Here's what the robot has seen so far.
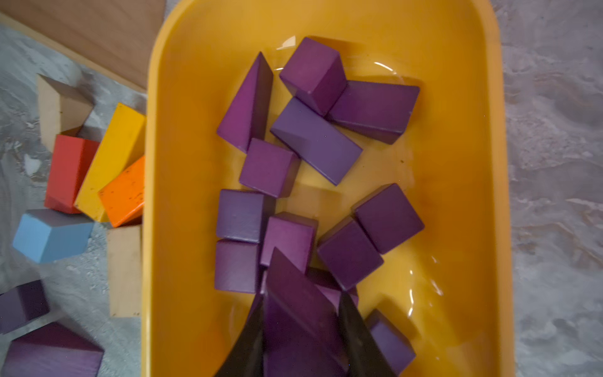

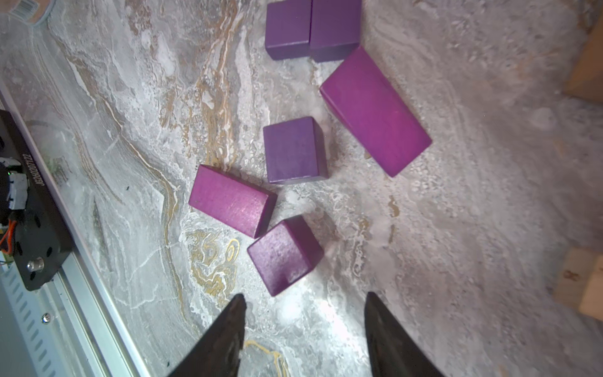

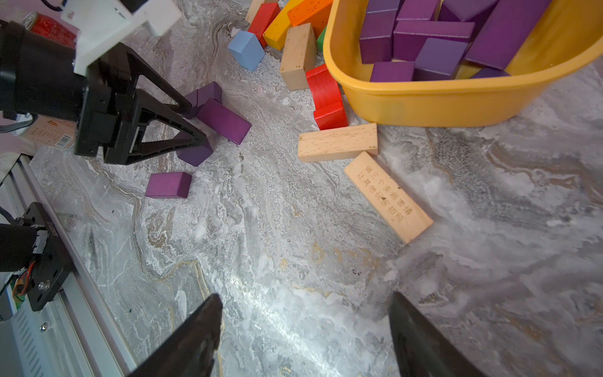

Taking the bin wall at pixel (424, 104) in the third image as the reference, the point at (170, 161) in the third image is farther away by 15.0 centimetres.
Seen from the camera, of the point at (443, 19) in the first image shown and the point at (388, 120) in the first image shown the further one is the point at (388, 120) in the first image shown.
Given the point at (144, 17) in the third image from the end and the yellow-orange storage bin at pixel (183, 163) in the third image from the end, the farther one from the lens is the point at (144, 17) in the third image from the end.
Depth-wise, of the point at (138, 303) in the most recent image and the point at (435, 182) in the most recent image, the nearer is the point at (435, 182) in the most recent image.
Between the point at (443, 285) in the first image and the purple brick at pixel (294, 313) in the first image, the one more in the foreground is the purple brick at pixel (294, 313) in the first image.
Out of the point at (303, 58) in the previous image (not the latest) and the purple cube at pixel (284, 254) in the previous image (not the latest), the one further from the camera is the point at (303, 58) in the previous image (not the latest).
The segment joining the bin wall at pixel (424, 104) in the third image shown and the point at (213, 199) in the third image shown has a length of 22.5 centimetres.
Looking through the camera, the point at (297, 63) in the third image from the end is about 13.3 centimetres away.
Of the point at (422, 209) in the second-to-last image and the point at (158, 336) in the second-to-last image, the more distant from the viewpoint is the point at (158, 336) in the second-to-last image.
